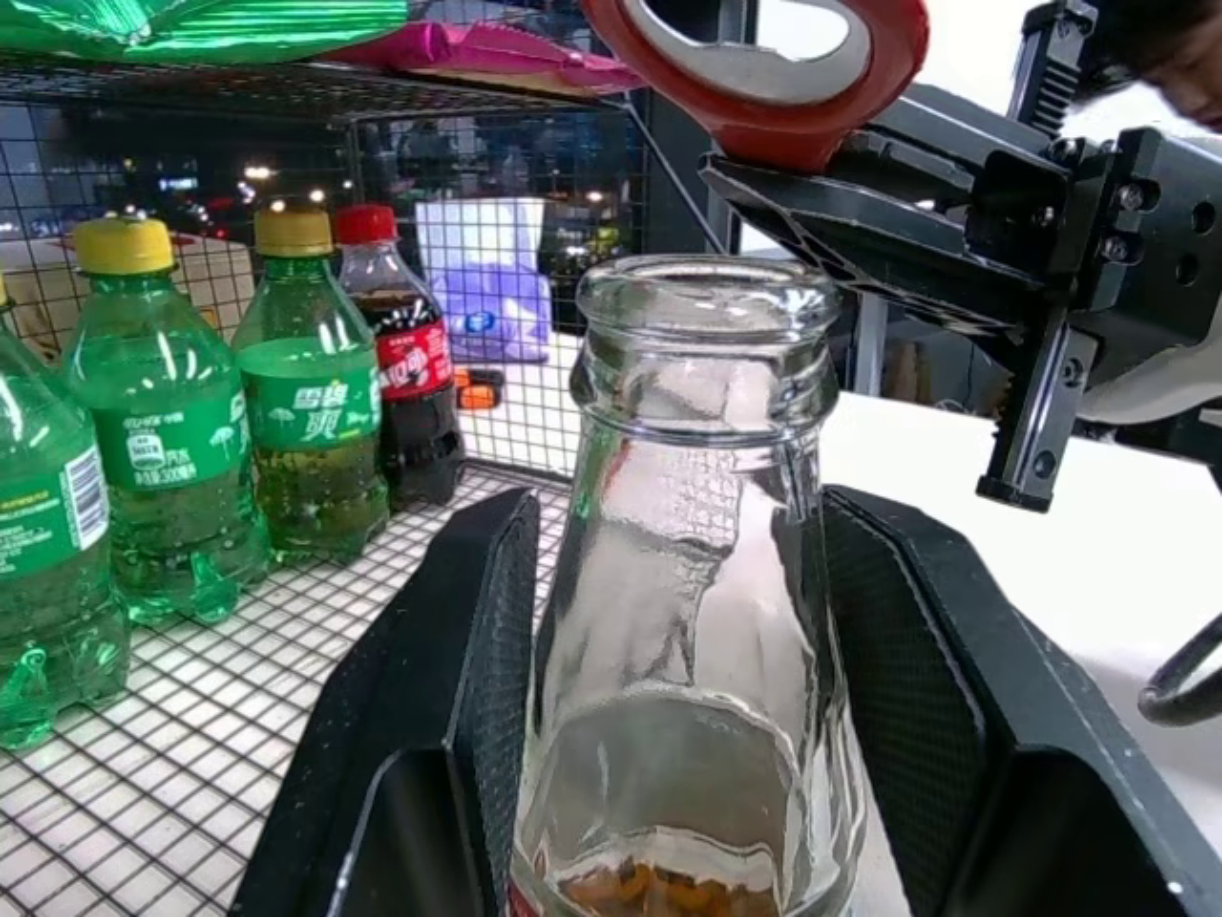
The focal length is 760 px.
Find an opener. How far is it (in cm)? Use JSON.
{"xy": [774, 109], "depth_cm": 10.4}
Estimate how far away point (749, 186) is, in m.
0.127
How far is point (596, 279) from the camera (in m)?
0.089
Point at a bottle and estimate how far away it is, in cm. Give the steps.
Location: (155, 373)
Opposite edges: (115, 219), (211, 622)
Size in the image = √((211 − 115)² + (622 − 219)²) = 414 px
Actual size ≈ 16.0 cm
Depth = focal length × actual size ÷ size in the image = 760 × 16.0 ÷ 414 = 29.4 cm
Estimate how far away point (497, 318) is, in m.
0.655
